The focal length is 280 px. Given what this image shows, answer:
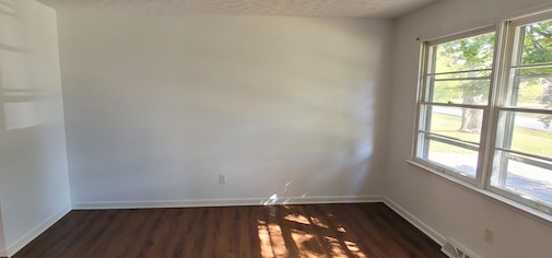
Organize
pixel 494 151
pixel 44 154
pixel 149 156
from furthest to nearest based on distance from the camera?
pixel 149 156 > pixel 44 154 > pixel 494 151

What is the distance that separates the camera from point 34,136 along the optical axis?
107 inches

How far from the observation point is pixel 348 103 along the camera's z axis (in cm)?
373

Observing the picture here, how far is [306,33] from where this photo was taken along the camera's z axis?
352 cm

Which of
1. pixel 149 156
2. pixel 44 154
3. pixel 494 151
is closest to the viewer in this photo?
pixel 494 151

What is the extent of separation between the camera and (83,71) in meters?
3.17

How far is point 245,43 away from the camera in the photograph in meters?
3.42

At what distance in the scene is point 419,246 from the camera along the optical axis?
287 cm

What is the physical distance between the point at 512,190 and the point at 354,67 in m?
2.03

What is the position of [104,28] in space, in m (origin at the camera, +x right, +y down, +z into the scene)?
(-2.01, -1.17, 3.14)

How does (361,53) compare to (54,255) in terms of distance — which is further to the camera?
(361,53)

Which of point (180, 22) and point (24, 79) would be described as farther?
point (180, 22)

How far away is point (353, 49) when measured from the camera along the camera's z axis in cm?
363

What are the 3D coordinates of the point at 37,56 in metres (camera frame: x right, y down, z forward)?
(-2.49, -0.76, 2.77)

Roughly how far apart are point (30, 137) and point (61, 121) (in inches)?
21.8

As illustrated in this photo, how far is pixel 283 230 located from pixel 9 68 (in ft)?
10.1

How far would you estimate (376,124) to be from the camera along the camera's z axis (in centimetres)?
384

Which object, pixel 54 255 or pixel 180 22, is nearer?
pixel 54 255

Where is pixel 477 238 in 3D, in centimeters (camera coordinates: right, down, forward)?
(171, 94, 254)

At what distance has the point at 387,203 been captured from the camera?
3886 millimetres

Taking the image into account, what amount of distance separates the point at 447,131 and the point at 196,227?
285 centimetres

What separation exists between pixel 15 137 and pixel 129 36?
1.54 meters

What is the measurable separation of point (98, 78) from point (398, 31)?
3.72 metres
